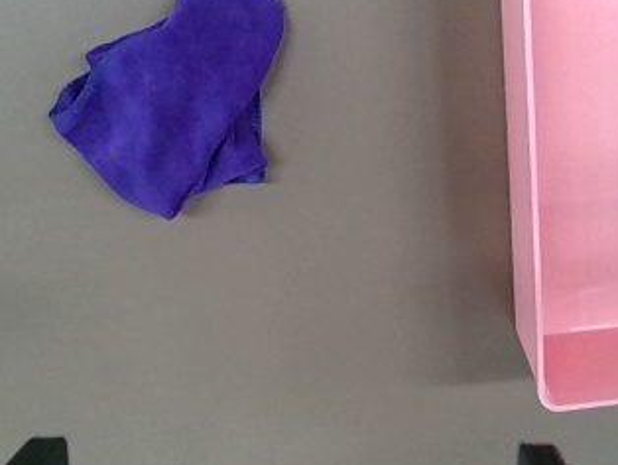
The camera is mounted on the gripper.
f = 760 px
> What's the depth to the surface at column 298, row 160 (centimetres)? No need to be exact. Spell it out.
fifty-eight centimetres
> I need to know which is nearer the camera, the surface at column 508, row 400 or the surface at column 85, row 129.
the surface at column 85, row 129
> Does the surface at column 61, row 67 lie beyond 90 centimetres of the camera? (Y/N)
N
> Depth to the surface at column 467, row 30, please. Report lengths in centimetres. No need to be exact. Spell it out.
fifty-five centimetres
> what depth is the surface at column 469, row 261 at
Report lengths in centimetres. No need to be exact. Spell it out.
sixty-one centimetres
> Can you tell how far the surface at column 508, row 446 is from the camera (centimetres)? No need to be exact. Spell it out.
sixty-six centimetres
